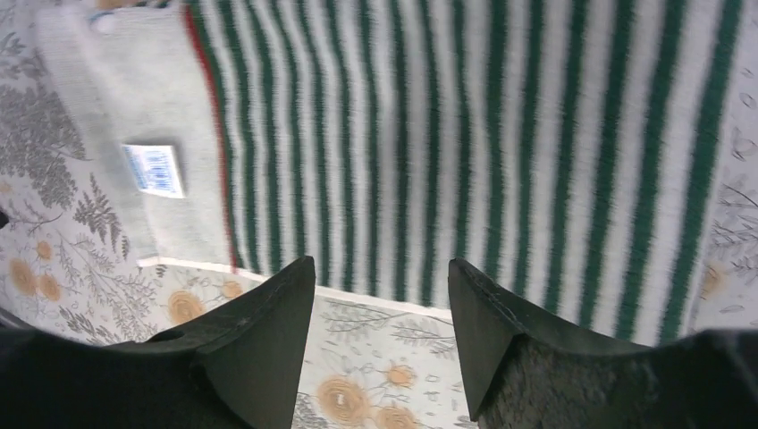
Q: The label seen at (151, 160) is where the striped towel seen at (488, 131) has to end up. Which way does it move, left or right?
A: Left.
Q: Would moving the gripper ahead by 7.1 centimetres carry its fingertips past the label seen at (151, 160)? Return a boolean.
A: False
